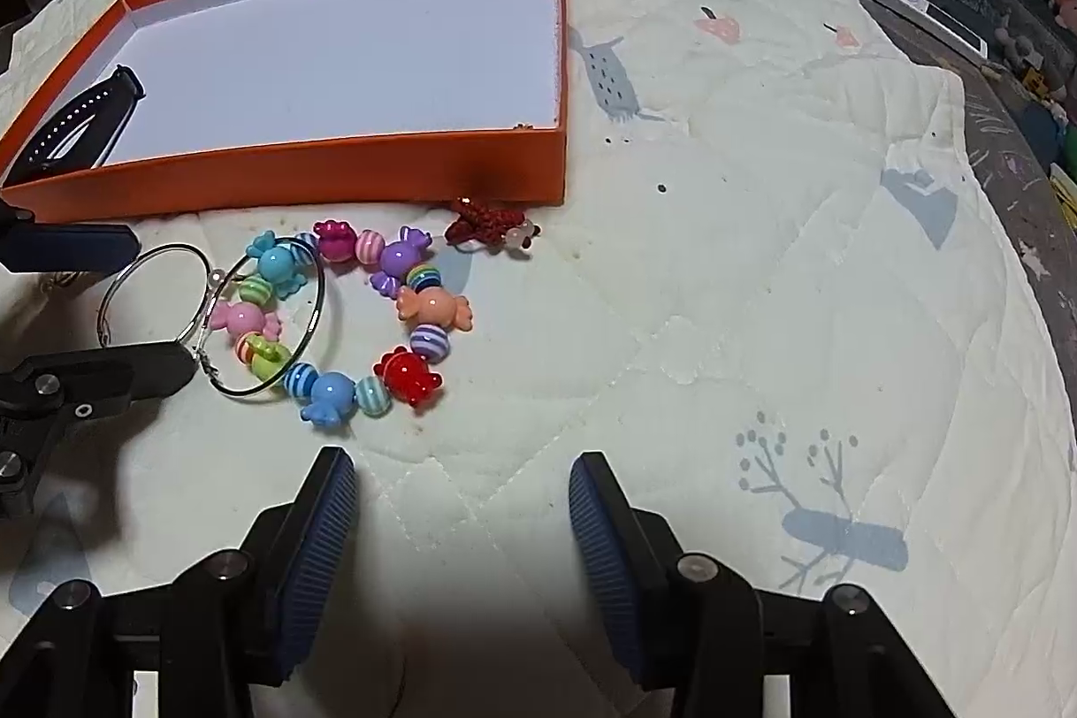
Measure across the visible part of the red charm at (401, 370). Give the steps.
Physical size ≈ 1.4 cm
Endpoints: (385, 354), (429, 398)
Size in pixels = √((429 − 385)² + (398 − 354)²) = 62 px
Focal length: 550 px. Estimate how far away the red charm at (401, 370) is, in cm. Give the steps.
Depth = focal length × physical size / size in pixels = 550 × 1.4 / 62 = 12.4 cm
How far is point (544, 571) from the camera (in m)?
0.099
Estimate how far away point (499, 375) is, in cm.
12.2
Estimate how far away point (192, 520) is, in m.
0.111
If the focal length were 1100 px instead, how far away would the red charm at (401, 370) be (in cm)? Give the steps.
Depth = focal length × physical size / size in pixels = 1100 × 1.4 / 62 = 24.8 cm
